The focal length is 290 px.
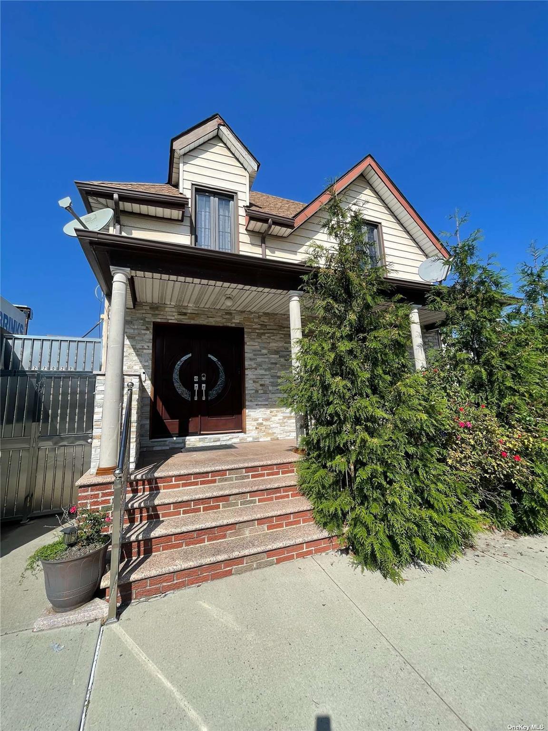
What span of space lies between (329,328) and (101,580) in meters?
3.37

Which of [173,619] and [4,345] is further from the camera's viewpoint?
[4,345]

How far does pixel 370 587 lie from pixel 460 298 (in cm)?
408

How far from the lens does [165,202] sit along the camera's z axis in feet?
15.3

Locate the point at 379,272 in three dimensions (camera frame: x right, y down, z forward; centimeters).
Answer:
(132, -117, 359)

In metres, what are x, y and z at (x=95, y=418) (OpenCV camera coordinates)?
(-2.19, 0.65, 3.51)

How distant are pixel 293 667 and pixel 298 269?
451 centimetres

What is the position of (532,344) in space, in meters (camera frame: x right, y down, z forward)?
(3.64, -0.30, 4.04)

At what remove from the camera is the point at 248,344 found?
6148 millimetres

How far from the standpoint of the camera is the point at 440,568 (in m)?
2.85

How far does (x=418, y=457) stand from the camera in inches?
125

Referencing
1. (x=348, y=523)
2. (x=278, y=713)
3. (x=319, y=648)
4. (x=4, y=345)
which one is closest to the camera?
(x=278, y=713)

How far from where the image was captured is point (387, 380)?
3264 millimetres

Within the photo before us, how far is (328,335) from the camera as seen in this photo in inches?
136

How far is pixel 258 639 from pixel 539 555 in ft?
10.5

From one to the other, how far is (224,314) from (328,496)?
4.13 meters

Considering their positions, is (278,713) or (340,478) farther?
(340,478)

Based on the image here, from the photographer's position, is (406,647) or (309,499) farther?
(309,499)

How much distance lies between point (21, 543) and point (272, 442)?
3920mm

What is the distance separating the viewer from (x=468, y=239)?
14.3 feet

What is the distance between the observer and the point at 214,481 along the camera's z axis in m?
3.51

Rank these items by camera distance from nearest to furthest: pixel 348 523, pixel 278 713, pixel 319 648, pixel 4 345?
1. pixel 278 713
2. pixel 319 648
3. pixel 348 523
4. pixel 4 345

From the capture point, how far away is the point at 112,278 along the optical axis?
13.6 ft
